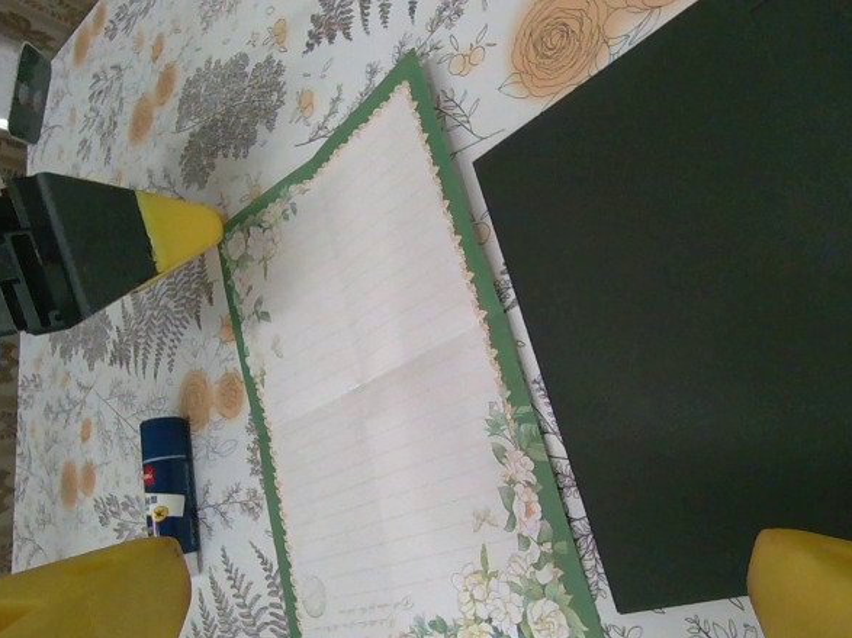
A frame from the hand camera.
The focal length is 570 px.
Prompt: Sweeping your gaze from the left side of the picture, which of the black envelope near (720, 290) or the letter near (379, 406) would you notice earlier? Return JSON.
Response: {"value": "the letter"}

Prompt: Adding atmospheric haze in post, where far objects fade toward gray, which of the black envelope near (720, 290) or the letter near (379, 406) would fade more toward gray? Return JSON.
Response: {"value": "the letter"}

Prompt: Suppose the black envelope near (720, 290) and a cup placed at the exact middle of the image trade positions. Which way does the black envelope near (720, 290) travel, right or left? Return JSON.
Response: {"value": "left"}

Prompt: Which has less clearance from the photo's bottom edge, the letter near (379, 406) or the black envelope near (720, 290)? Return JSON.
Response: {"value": "the letter"}

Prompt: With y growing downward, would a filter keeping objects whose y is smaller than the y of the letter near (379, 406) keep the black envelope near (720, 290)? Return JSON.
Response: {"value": "yes"}

